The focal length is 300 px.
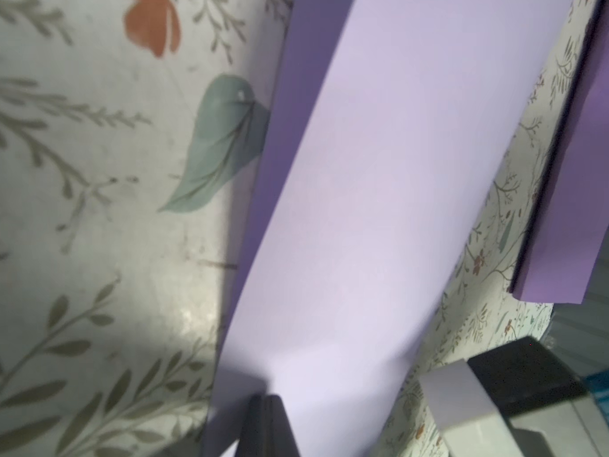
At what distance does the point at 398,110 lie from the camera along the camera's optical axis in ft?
0.262

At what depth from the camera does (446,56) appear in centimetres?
8.5

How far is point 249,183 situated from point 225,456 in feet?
0.261

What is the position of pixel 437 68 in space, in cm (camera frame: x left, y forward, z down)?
(-3.3, 8.4, -3.8)

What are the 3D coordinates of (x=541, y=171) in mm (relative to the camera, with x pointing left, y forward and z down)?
(-195, 283, -44)

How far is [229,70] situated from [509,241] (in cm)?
27.2

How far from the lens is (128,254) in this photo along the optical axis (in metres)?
0.057

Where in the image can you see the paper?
(367, 183)

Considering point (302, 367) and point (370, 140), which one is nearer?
point (370, 140)

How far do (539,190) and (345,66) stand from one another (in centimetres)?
29.1

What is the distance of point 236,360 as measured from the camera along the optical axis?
8.2 centimetres

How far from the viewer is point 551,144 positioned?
0.937 feet

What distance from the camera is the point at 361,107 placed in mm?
76

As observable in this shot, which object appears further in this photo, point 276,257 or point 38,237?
point 276,257

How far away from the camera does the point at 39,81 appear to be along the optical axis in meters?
0.043

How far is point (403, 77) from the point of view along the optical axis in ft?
0.254

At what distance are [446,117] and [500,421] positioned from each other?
0.303 feet

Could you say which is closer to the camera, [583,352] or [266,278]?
[266,278]
